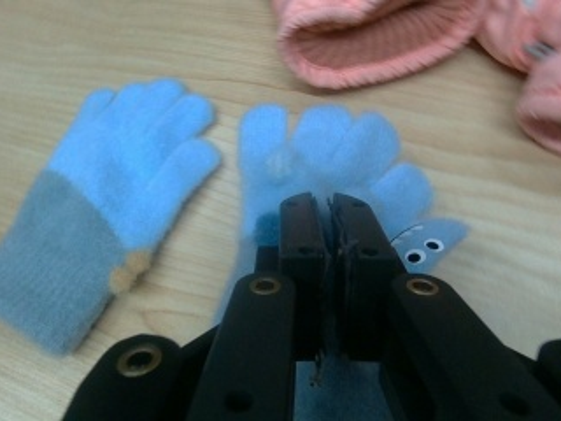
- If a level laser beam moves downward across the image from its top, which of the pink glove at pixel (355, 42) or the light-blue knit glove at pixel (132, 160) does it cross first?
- The pink glove
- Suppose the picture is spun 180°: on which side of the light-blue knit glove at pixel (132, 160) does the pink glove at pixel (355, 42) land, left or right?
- Left
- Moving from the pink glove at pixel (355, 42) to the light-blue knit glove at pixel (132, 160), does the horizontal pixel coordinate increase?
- No
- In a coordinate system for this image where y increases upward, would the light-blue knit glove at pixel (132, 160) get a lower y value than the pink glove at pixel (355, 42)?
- Yes
